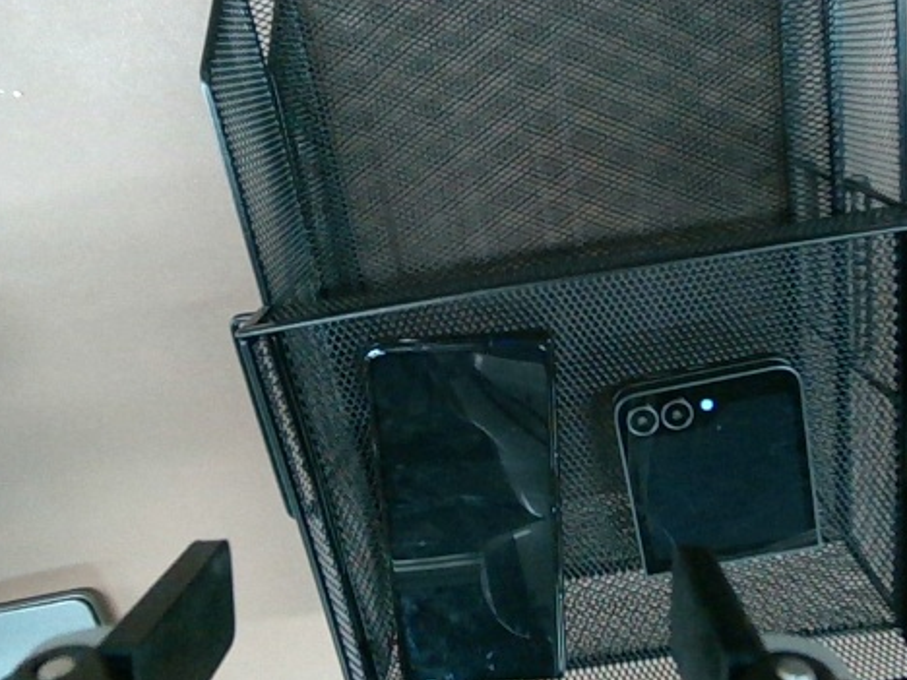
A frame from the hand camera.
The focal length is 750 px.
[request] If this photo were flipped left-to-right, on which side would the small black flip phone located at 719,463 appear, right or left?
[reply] left
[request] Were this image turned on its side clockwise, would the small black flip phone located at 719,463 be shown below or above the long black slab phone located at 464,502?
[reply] below
